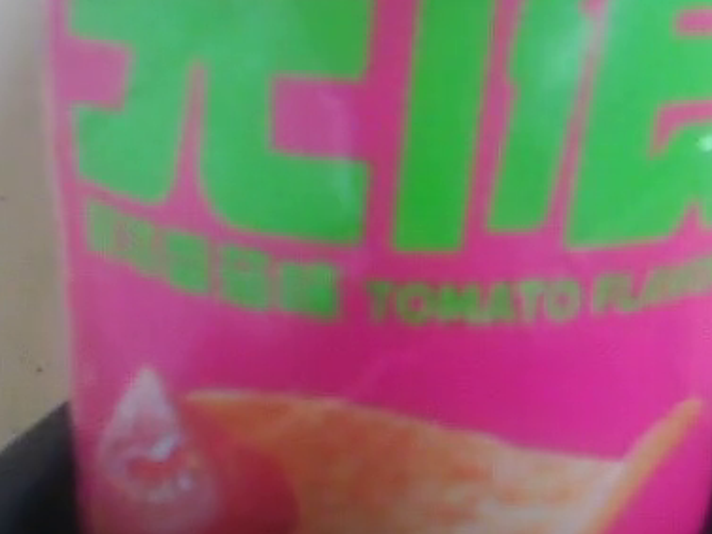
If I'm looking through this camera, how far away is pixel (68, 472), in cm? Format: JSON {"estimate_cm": 9.1}
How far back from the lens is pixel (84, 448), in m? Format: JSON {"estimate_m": 0.087}
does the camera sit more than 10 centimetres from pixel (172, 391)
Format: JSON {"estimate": false}
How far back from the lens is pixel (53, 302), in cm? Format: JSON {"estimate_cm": 17.9}
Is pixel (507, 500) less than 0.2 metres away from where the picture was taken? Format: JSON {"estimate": true}
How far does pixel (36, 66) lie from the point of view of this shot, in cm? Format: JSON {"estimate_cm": 19.6}
